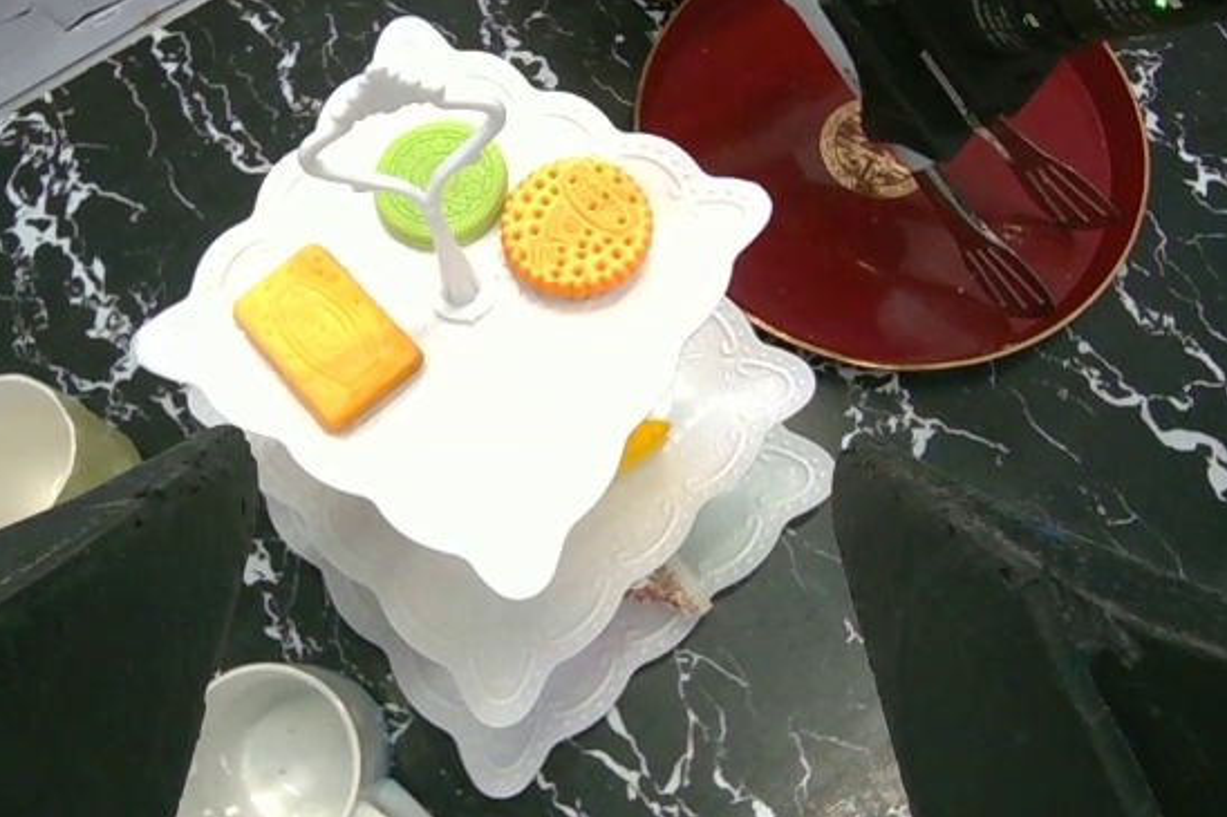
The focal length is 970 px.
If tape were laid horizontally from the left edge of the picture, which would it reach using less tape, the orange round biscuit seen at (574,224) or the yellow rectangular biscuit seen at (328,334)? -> The yellow rectangular biscuit.
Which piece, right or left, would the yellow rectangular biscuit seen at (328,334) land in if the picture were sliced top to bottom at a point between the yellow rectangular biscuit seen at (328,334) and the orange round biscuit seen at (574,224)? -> Left.
